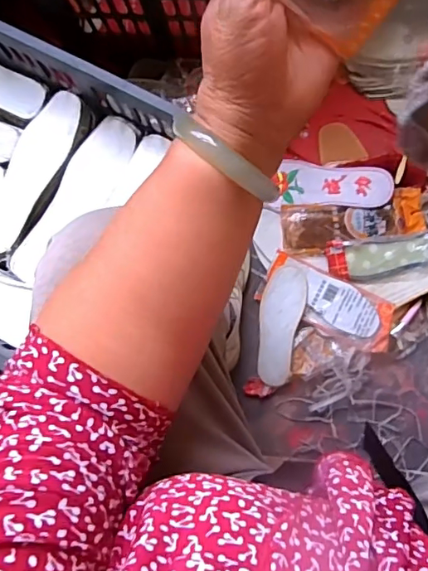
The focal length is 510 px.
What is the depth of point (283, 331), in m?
0.79
